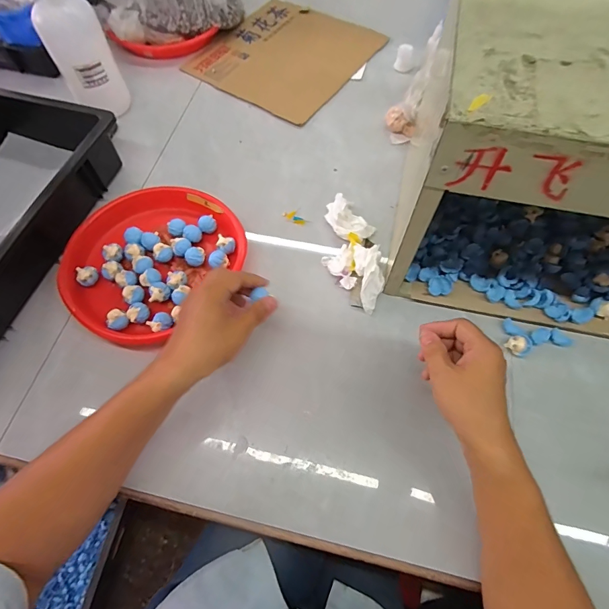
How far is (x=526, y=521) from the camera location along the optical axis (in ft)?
1.04

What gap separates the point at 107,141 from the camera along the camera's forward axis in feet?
2.02

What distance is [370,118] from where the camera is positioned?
2.306 feet

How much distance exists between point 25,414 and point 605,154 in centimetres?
64.5

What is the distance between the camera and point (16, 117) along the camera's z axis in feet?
2.20

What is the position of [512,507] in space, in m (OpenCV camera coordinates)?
(0.180, 0.175, 0.326)

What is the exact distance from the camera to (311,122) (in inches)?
27.57

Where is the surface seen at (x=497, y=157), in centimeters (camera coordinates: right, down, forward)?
(15.8, -12.1, 31.0)

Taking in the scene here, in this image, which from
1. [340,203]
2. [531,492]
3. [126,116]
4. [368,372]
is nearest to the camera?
[531,492]

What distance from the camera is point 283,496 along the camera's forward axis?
1.395 ft

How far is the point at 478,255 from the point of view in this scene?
0.52 m

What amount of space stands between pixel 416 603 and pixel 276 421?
432 millimetres

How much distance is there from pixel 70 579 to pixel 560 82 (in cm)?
134.1

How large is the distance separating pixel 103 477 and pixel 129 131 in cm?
60.0

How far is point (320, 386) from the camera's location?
473 millimetres

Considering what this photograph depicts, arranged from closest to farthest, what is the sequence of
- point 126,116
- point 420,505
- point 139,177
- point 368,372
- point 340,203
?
point 420,505
point 368,372
point 340,203
point 139,177
point 126,116

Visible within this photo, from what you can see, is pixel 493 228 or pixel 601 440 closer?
pixel 601 440

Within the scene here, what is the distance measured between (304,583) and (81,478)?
33.2 cm

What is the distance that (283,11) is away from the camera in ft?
2.78

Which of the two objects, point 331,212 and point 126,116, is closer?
point 331,212

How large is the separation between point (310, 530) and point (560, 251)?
0.49 m

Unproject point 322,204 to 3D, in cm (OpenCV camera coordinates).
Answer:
(2.9, -16.3, 61.4)

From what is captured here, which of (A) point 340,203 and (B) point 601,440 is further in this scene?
(A) point 340,203
